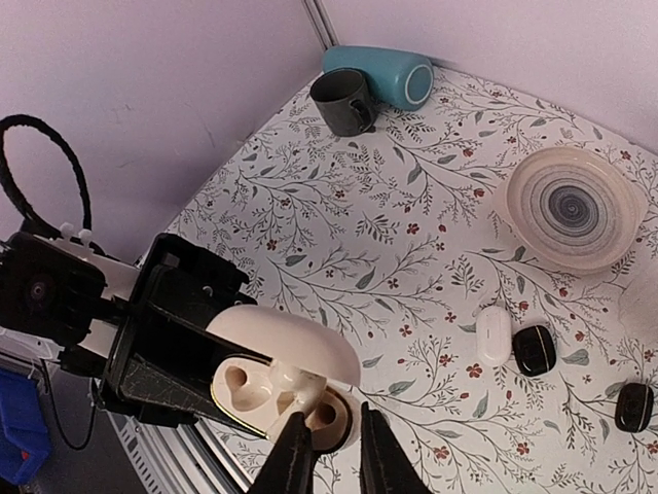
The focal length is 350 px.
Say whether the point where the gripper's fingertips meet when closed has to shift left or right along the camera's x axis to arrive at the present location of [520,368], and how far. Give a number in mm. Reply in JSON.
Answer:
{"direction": "right", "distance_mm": 199}

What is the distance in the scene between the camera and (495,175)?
17.56 inches

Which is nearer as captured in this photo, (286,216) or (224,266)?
(224,266)

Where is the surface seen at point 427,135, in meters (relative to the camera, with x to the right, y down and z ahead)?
(0.152, -0.172, 0.519)

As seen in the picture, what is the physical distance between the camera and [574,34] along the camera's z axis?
34.1cm

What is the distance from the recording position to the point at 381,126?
1.841ft

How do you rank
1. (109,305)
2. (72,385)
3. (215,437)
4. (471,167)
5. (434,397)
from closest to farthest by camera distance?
(109,305), (434,397), (215,437), (471,167), (72,385)

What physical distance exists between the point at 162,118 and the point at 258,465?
599 millimetres

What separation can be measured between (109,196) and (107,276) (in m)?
0.542

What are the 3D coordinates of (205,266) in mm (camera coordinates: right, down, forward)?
(-67, 11, 181)

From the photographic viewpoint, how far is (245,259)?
0.524m

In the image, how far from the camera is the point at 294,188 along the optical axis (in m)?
0.559

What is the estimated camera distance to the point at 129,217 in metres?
0.631

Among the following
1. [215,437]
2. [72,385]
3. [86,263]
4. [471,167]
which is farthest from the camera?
[72,385]

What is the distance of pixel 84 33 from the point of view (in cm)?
39.7

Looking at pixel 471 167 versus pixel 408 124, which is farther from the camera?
pixel 408 124

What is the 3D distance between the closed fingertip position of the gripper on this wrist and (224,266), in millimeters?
123

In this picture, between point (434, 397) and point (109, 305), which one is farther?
point (434, 397)

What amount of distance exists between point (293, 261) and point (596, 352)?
40.9 centimetres

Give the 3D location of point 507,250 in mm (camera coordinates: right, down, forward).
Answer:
(217, 7, 393)

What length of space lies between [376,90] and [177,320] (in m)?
0.503

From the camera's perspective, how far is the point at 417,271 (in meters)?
0.424

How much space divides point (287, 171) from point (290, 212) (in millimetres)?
90

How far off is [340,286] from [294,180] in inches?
8.29

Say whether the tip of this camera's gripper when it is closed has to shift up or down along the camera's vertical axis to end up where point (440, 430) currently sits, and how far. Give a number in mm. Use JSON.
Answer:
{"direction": "down", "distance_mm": 146}

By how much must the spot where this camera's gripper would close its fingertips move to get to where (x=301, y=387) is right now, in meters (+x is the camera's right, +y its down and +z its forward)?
(-0.010, -0.010, 0.004)

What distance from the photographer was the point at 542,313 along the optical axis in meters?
0.344
